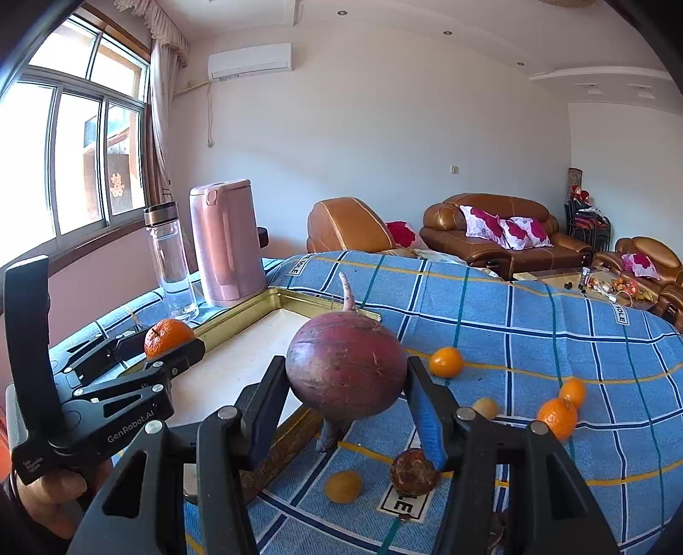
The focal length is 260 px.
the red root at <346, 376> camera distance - 0.09 meters
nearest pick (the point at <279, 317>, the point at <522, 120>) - the point at <279, 317>
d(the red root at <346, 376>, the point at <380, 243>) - 1.24 meters
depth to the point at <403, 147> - 2.32 meters
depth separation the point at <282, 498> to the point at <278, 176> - 2.09 meters
